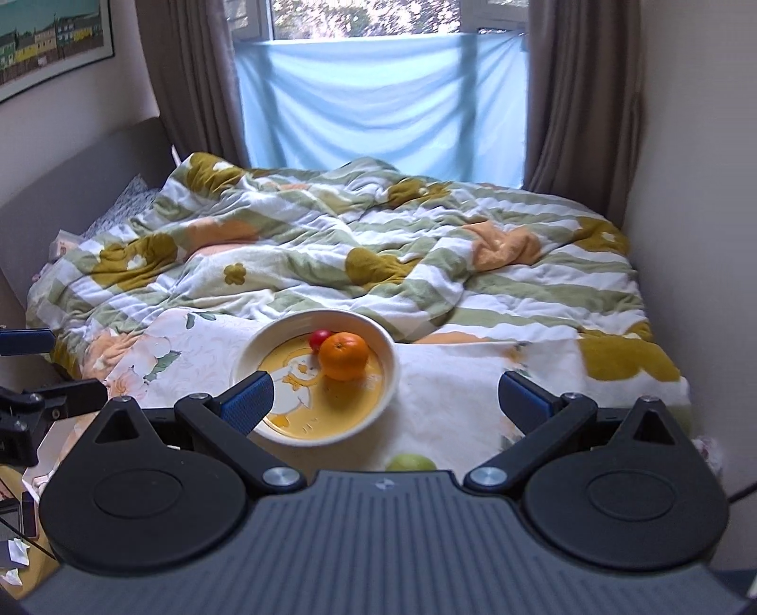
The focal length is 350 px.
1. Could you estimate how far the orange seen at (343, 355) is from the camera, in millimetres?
383 mm.
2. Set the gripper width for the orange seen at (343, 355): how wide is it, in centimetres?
5.5 cm.
